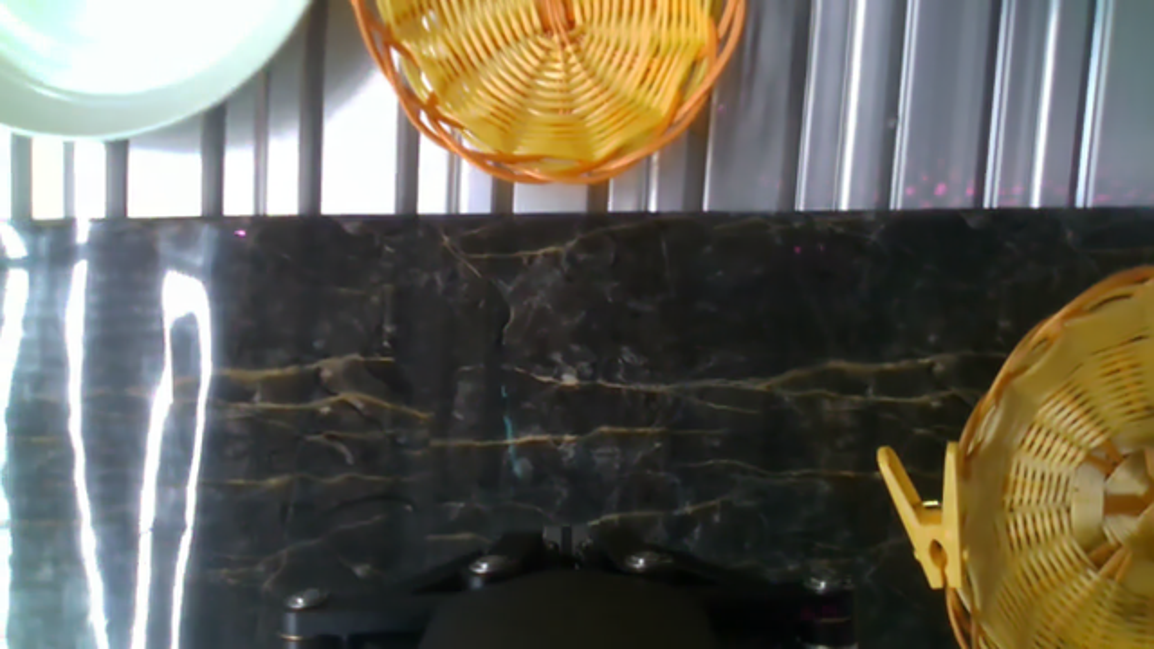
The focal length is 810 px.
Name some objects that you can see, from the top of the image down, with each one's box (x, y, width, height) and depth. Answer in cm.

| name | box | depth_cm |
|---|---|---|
| yellow wicker basket | [352, 0, 394, 184] | 32.1 |
| white bowl | [0, 0, 310, 139] | 32.7 |
| yellow wicker basket | [878, 267, 276, 382] | 33.7 |
| yellow plastic clip | [878, 443, 85, 147] | 29.4 |

